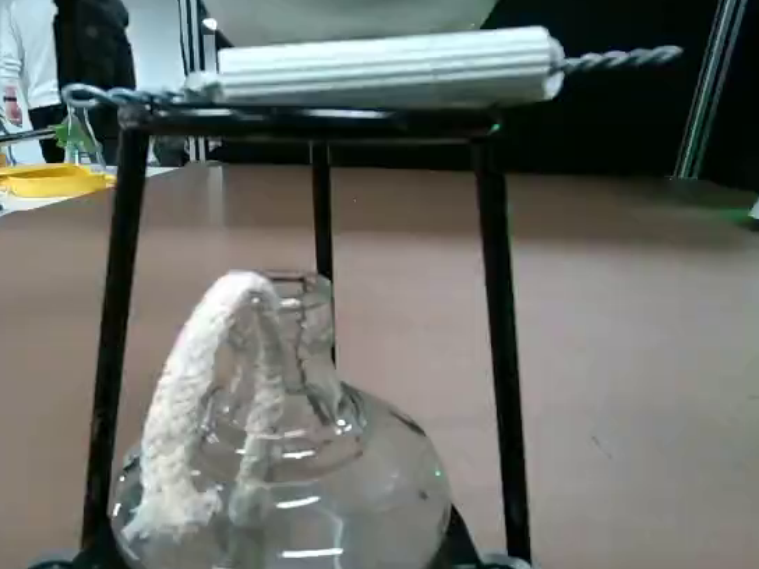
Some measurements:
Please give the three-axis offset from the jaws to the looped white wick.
2 centimeters left, 2 centimeters up and 5 centimeters back

